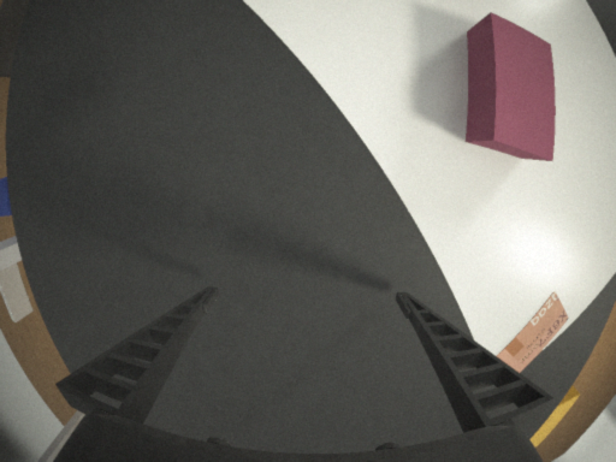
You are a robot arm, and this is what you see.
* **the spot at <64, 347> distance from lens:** 19.6 centimetres
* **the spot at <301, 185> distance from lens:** 13.0 centimetres
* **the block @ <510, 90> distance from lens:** 8.2 centimetres
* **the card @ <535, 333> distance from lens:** 14.6 centimetres
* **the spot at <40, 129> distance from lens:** 12.7 centimetres
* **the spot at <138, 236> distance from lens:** 14.4 centimetres
